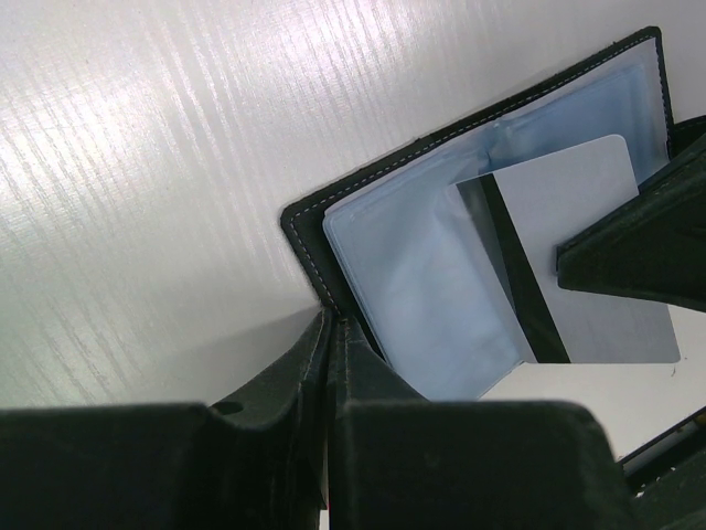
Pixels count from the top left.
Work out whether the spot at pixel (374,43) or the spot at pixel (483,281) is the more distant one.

spot at pixel (483,281)

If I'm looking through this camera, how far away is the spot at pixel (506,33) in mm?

145

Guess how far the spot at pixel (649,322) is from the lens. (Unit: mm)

137

